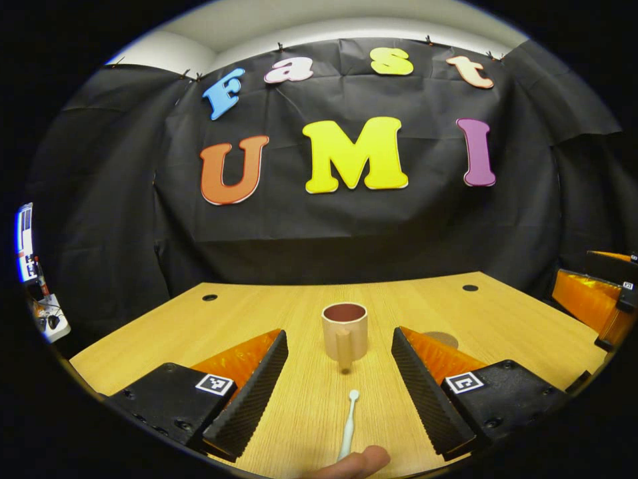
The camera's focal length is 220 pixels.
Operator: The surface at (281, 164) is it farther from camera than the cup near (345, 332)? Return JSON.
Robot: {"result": true}
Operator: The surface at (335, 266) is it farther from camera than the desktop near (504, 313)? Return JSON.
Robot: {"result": true}
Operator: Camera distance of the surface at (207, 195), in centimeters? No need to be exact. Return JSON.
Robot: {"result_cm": 70}
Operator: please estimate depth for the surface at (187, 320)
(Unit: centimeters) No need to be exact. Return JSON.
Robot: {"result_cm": 42}
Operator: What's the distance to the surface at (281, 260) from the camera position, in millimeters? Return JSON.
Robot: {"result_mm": 691}
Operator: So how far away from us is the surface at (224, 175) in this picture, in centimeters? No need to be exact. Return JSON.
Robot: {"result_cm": 69}
